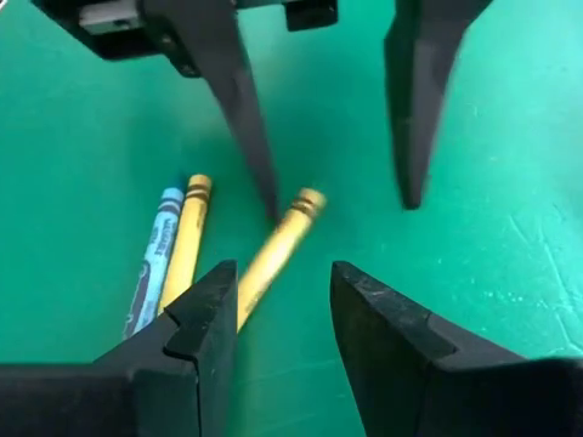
**What's the sideways correction so the jaws line up with the yellow-green crayon at 283,242? I need it in mm. Roughly is fine. Number only. Positive means right.**
-1

**Estimate how far the blue crayon at 164,231 sits to the left or right of the gripper tips. I need it in mm. Roughly is fine. Number only. Count right as positive.**
-42

**Moving forward 65 mm along where it's aimed, does the hand stay short of the blue crayon at 164,231?**
No

